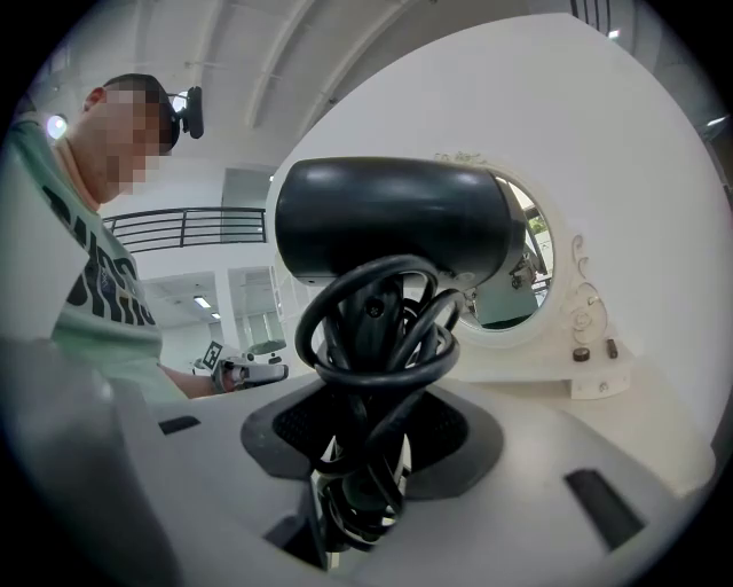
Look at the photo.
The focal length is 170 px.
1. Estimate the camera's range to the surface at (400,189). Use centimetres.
Roughly 7.6 centimeters
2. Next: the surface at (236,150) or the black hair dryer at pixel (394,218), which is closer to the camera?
The black hair dryer at pixel (394,218)
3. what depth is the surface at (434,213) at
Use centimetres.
Roughly 7.7 centimeters
